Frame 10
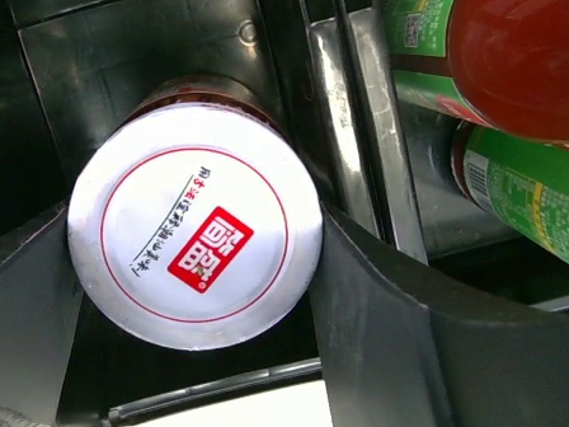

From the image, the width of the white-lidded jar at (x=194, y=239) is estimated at 2.4 inches.
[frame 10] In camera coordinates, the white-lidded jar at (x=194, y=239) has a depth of 4.6 inches.
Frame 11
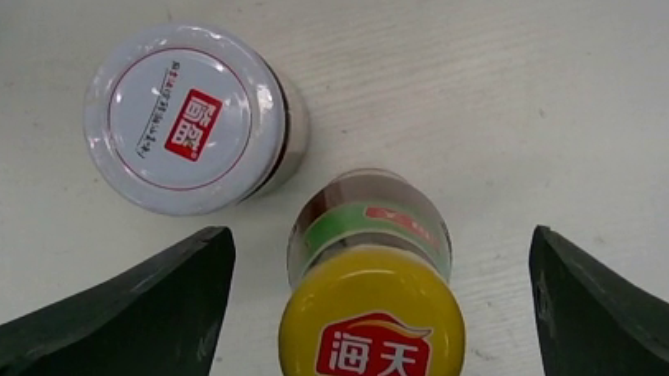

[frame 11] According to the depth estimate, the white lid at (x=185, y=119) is 7.8 inches from the camera.
